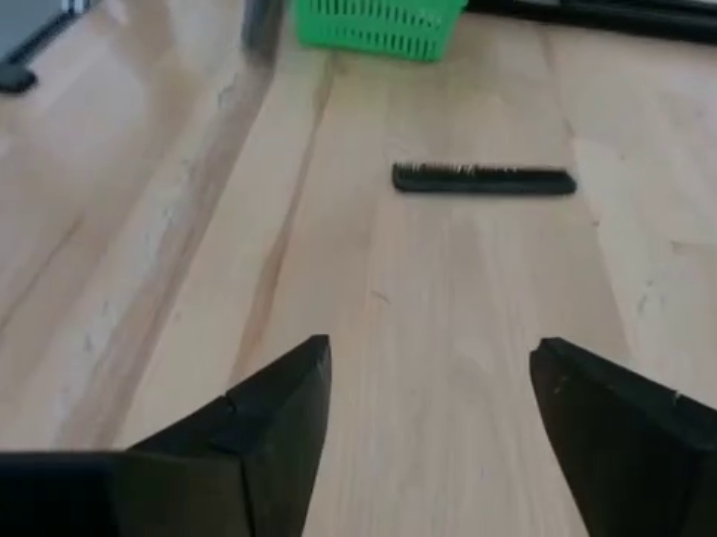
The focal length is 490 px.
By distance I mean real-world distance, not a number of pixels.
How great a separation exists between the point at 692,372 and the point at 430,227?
0.159 meters

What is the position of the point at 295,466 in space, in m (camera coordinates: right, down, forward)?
(-0.010, 0.032, 0.079)

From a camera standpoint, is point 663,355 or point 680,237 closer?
point 663,355

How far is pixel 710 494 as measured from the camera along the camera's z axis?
2.11 inches

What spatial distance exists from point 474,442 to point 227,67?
0.342m

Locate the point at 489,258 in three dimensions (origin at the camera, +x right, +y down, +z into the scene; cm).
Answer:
(7.7, -0.6, 28.0)

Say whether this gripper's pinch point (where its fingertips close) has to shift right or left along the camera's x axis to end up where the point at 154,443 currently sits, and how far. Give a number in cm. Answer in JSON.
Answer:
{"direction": "left", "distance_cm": 4.2}

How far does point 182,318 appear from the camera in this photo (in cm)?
24.3

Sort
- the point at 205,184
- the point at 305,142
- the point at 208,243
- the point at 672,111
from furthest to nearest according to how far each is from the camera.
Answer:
the point at 672,111 > the point at 305,142 > the point at 205,184 > the point at 208,243

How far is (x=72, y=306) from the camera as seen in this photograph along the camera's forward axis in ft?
0.802

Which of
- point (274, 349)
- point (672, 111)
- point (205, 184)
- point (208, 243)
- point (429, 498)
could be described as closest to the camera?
point (429, 498)

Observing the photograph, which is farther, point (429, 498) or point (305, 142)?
point (305, 142)

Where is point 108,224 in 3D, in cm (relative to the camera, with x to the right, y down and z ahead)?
(-14.1, -2.5, 28.1)

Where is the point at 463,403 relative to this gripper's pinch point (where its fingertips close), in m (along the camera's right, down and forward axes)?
(0.032, 0.043, 0.113)

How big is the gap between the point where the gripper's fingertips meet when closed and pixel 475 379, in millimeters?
132

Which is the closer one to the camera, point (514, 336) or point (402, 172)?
point (514, 336)

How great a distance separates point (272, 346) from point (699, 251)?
10.52 inches

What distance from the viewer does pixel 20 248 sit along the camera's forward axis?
266 mm

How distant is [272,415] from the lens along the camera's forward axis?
0.226 ft

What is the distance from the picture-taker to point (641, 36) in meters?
0.493

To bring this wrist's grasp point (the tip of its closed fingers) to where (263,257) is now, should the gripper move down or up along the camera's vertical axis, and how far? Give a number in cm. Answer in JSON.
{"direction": "up", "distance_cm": 2.6}

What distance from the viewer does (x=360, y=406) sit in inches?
8.58

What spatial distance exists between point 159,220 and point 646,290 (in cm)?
28.3

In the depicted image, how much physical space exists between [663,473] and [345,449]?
159 mm

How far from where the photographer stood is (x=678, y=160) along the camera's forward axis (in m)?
0.354

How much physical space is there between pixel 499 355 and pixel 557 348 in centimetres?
14.9

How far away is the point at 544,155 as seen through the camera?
348 mm
